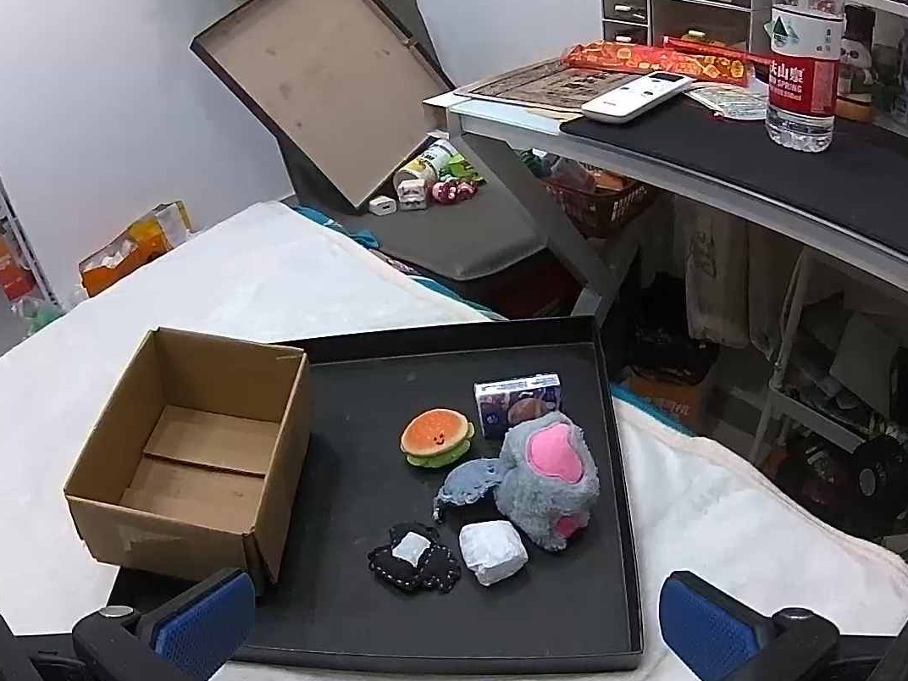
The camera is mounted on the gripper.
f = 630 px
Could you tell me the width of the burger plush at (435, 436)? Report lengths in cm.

6.4

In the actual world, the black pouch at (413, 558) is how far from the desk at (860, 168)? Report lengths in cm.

49.8

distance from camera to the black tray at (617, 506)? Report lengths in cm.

50.5

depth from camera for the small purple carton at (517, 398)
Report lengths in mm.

542

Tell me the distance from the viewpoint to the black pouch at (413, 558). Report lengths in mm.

475

